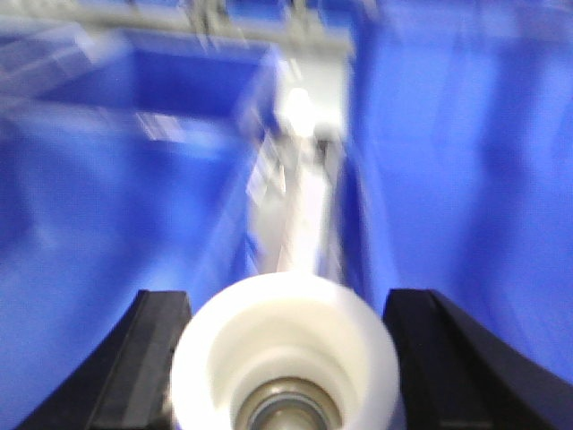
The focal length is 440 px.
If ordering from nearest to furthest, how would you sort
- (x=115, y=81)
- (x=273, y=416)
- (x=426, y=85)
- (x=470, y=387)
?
(x=470, y=387)
(x=273, y=416)
(x=426, y=85)
(x=115, y=81)

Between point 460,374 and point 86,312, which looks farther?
point 86,312

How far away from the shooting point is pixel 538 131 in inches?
18.22

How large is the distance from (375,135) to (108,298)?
13.98 inches

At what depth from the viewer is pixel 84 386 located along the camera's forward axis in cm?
7.9

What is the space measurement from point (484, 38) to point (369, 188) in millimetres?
193

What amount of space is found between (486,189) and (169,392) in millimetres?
475

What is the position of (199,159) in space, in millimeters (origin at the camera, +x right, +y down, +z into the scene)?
(-101, -49, 519)

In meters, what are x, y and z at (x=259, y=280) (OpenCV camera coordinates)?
(-0.007, 0.021, 0.117)

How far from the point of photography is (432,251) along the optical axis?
533mm

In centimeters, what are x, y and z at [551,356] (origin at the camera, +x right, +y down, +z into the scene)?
(27.8, 16.3, 46.3)

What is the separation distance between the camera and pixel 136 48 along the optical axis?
91.7cm

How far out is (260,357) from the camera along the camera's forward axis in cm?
11.6

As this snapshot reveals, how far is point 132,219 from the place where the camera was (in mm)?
577

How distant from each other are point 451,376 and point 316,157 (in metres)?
0.87

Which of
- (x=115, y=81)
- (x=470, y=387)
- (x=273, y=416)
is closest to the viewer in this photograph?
(x=470, y=387)

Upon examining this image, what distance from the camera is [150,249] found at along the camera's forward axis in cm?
58.1

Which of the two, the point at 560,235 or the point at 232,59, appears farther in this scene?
the point at 232,59

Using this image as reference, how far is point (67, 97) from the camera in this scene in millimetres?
684

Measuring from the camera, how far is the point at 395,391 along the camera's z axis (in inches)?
3.72

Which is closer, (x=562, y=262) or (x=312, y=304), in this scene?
(x=312, y=304)

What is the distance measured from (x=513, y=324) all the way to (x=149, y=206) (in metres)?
0.45

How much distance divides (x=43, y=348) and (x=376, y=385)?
453mm
